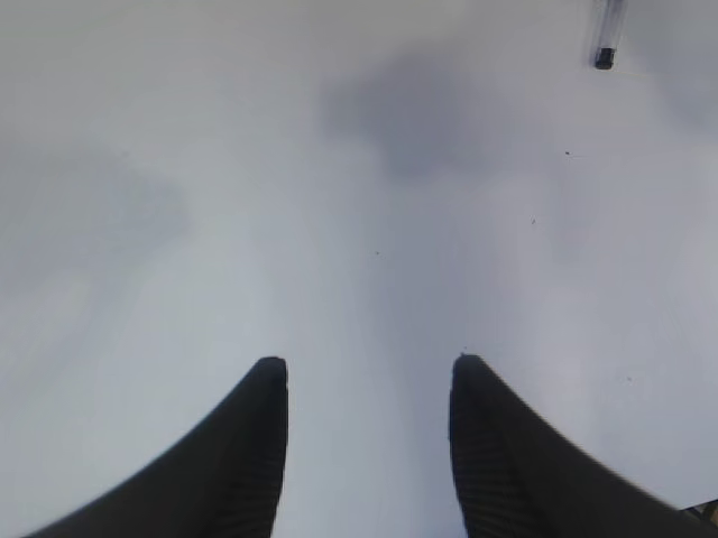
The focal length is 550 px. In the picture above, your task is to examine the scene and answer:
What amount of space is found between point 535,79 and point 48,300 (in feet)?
0.883

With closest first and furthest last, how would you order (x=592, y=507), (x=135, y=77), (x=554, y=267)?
(x=592, y=507), (x=135, y=77), (x=554, y=267)

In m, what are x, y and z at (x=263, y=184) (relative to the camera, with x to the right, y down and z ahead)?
(-0.049, -0.033, 0.278)

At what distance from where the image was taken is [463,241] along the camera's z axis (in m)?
0.290

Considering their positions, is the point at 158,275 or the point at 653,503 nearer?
the point at 653,503

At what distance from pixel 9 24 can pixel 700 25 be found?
1.151 ft

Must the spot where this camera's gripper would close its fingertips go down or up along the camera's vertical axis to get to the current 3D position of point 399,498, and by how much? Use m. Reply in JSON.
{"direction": "down", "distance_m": 0.099}

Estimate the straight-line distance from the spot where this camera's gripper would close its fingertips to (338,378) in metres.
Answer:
0.170

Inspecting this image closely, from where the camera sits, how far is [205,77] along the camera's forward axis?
27.3 cm

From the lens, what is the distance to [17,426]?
0.271 m

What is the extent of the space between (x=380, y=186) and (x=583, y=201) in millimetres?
109

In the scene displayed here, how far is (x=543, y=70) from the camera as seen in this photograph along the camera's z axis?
11.44 inches

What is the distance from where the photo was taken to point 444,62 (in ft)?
0.935

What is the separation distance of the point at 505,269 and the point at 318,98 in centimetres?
13.2

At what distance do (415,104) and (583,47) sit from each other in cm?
9.5

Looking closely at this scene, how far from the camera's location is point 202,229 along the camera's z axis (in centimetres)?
27.6

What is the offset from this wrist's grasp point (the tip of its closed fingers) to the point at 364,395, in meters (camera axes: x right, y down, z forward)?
(0.000, 0.044, 0.168)

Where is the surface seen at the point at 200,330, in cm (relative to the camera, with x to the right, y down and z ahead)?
(-8.1, 4.0, 27.8)

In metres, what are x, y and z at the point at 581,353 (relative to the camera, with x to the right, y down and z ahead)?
(0.119, 0.056, 0.299)

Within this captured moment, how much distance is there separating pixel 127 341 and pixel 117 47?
0.143 meters

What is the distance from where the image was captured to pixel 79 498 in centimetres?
27.6

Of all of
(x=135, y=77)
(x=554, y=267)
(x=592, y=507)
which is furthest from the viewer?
(x=554, y=267)

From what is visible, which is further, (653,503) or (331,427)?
(331,427)

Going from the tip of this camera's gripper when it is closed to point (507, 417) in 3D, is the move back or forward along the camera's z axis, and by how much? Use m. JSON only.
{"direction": "back", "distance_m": 0.030}

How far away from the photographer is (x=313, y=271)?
283 mm

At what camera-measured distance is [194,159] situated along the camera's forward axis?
0.901 feet

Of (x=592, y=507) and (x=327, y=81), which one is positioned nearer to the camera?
(x=592, y=507)
